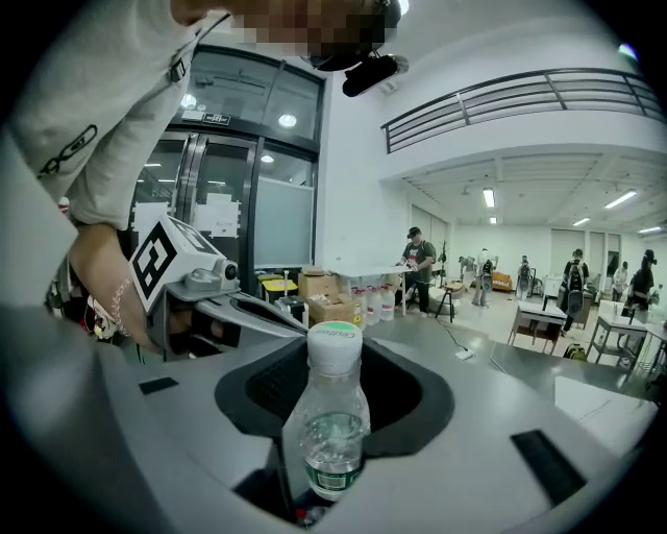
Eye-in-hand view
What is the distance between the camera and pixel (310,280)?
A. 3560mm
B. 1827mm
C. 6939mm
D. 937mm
B
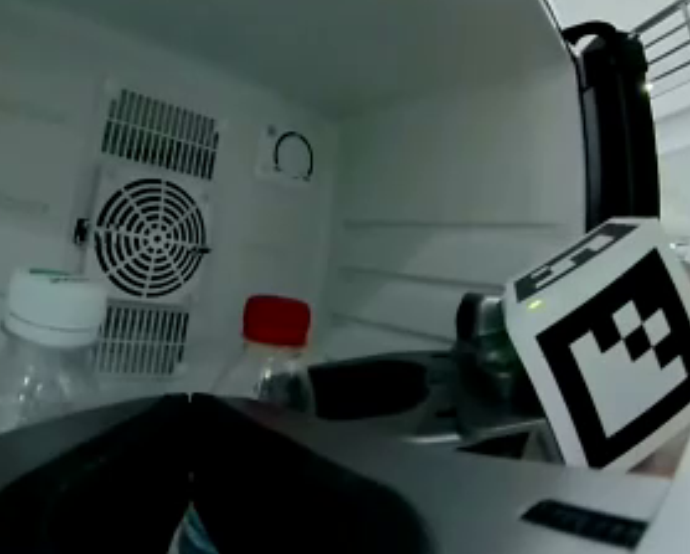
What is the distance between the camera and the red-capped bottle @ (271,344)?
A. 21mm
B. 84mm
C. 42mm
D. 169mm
D
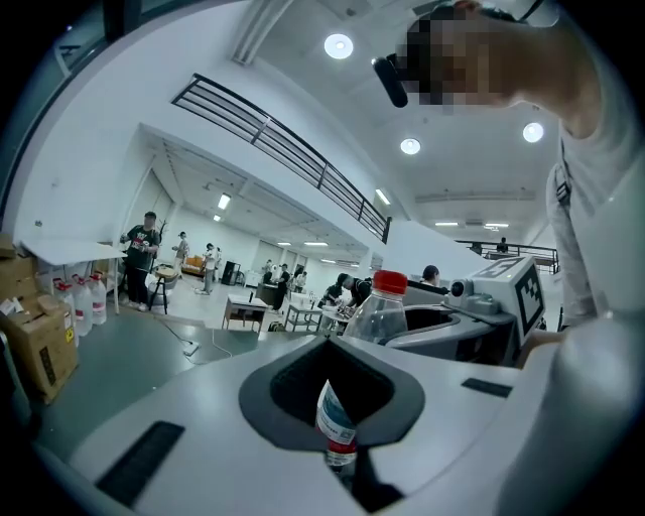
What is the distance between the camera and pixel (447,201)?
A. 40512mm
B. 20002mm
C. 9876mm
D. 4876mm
D
